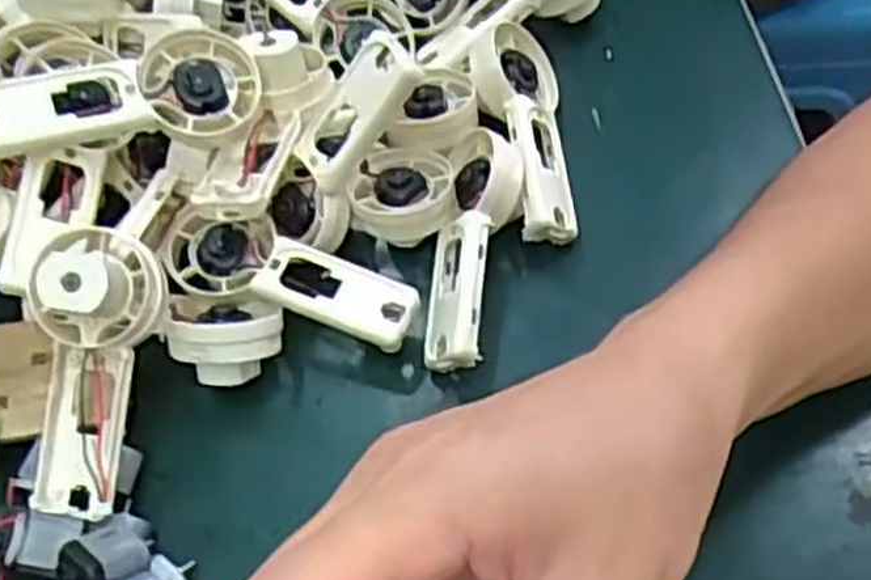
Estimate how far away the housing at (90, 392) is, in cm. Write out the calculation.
Endpoints: (114, 232), (39, 511)
Physical span: about 9.4 cm
Span in the image = sqrt((114 - 39)^2 + (511 - 232)^2) = 289 px
Focal length: about 990 px
Depth = focal length * physical span / span in the image = 990 * 9.4 / 289 = 32.2 cm
